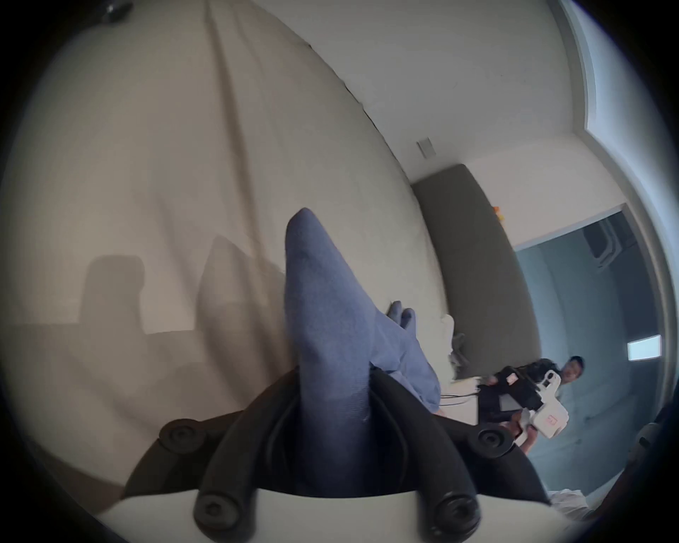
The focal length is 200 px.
<question>Of point column 241, row 190 and point column 458, row 306, which is a longer way from the camera?
(1) point column 458, row 306
(2) point column 241, row 190</question>
<answer>1</answer>
<question>Say the depth of point column 499, row 322.
(1) 0.82 meters
(2) 0.47 meters</question>
<answer>1</answer>
<question>Tell me the distance from the camera to point column 370, row 237.
(1) 0.14 meters
(2) 0.42 meters
(3) 0.24 meters</question>
<answer>2</answer>
<question>Determine whether point column 232, row 233 is positioned farther from the camera than point column 175, row 288.
(1) No
(2) Yes</question>
<answer>2</answer>
<question>What is the depth value of point column 242, row 330?
(1) 0.14 meters
(2) 0.03 meters
(3) 0.05 meters
(4) 0.09 meters</question>
<answer>1</answer>
